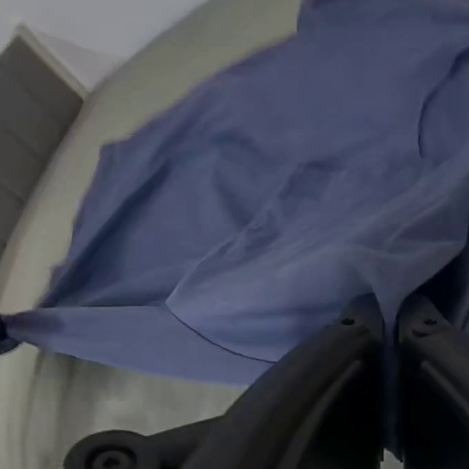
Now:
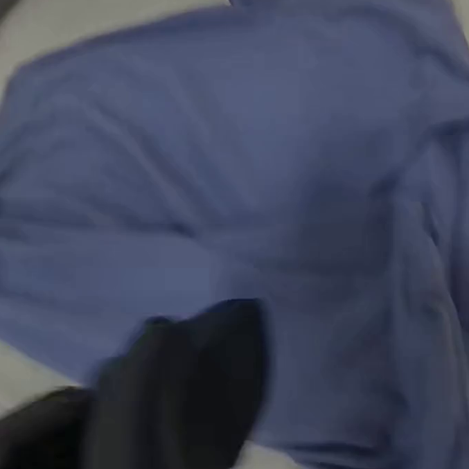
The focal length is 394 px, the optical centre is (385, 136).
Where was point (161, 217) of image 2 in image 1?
hidden
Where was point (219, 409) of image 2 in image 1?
on the gripper
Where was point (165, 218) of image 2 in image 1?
hidden
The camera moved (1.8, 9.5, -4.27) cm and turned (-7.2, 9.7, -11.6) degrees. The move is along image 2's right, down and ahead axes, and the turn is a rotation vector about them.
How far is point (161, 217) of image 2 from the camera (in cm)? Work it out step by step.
Match in image 1: hidden, so can't triangulate
Estimated depth ≈ 25.0 cm
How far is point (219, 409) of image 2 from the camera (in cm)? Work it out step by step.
Match in image 1: it moves with the camera, so can't triangulate
Estimated depth ≈ 6.7 cm
